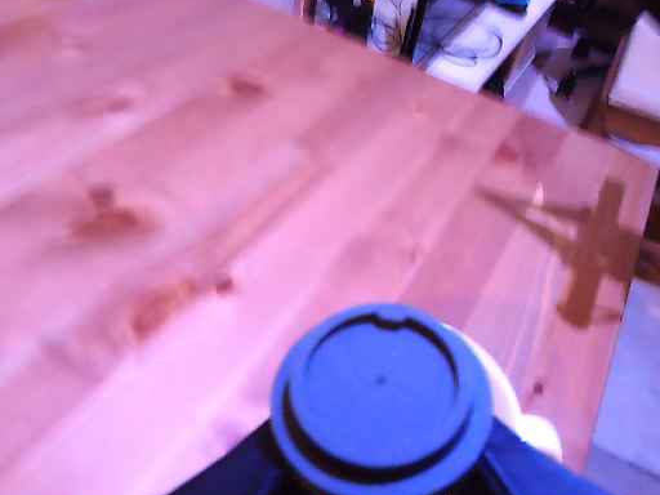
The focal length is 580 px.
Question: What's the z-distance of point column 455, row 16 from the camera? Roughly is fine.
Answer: 150 centimeters, roughly.

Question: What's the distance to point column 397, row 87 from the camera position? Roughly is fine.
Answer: Point column 397, row 87 sits about 55 centimeters away.

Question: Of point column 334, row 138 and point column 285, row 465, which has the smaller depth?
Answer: Point column 285, row 465.

